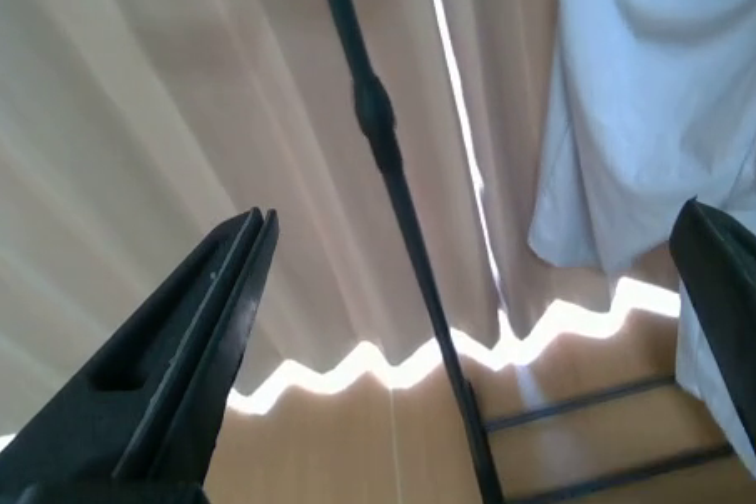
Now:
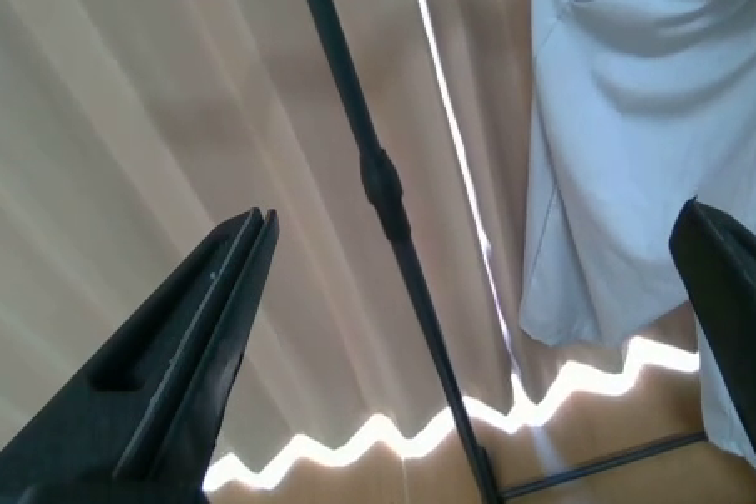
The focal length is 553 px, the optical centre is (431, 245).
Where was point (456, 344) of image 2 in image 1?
[446, 281]
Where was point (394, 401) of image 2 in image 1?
[381, 329]
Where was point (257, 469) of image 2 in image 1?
[248, 392]
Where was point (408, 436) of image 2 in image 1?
[394, 364]
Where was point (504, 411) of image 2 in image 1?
[490, 345]
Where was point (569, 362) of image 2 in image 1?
[557, 301]
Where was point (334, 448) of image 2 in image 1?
[322, 372]
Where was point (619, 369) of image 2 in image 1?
[606, 309]
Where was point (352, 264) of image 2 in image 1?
[344, 198]
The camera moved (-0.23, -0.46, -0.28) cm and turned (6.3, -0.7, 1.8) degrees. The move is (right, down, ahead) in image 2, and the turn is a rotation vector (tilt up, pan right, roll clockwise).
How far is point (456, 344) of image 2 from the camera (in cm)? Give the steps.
Same point in image 1: (446, 281)
Lens distortion: small
Corrected for the turn = (446, 281) rotated by (-6.3, 0.7, -1.8) degrees = (455, 342)
Disparity in y = 342 - 344 = -2 px, too small to triangulate
Depth by eye ≈ 108.8 cm
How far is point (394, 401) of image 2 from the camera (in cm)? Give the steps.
Same point in image 1: (381, 329)
Lens distortion: small
Corrected for the turn = (381, 329) rotated by (-6.3, 0.7, -1.8) degrees = (390, 394)
Disparity in y = 394 - 401 = -7 px, too small to triangulate
Depth by eye ≈ 117.6 cm
